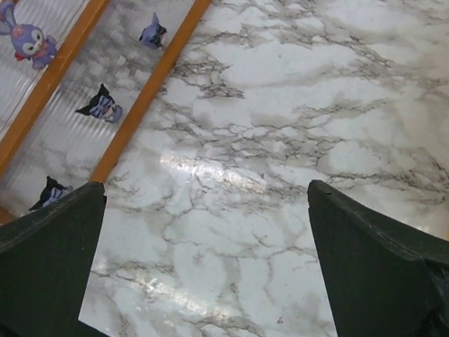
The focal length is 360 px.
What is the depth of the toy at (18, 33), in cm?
37.7
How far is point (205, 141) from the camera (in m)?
0.52
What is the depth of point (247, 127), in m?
0.51
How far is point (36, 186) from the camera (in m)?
0.56
